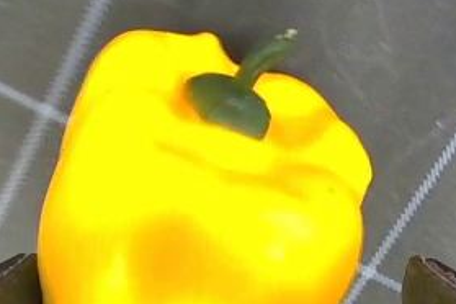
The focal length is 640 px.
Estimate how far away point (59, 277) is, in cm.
13.0
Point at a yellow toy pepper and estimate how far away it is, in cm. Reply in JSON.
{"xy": [201, 221], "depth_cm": 11.8}
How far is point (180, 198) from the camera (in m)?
0.119
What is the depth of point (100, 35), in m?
0.172
